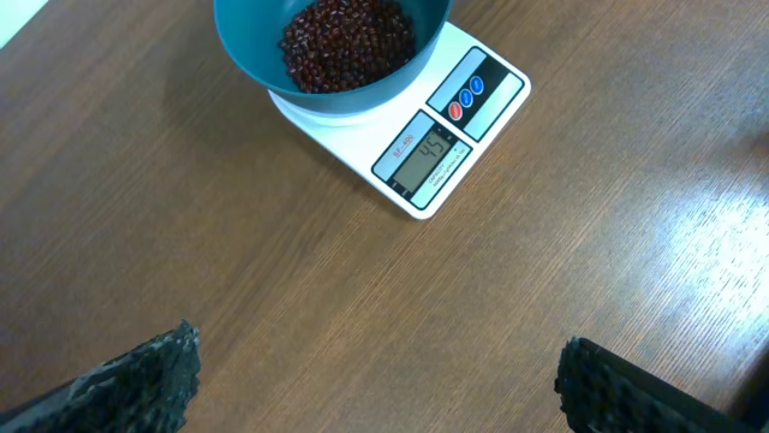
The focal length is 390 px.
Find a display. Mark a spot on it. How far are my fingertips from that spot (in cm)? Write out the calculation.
Where the fingertips would meet: at (381, 355), depth ≈ 9.5 cm
Display: at (434, 146), depth ≈ 32.1 cm
Ahead = object depth − fingertip depth = 32.1 − 9.5 = 22.6 cm
Right of the fingertips ≈ 4.1 cm
Down from the fingertips ≈ -9.2 cm
Distance = √(ahead² + right² + down²) = √(22.6² + 4.1² + (-9.2)²) = 24.7 cm
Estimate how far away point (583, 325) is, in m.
0.297
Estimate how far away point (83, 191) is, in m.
0.374
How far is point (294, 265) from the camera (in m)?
0.333
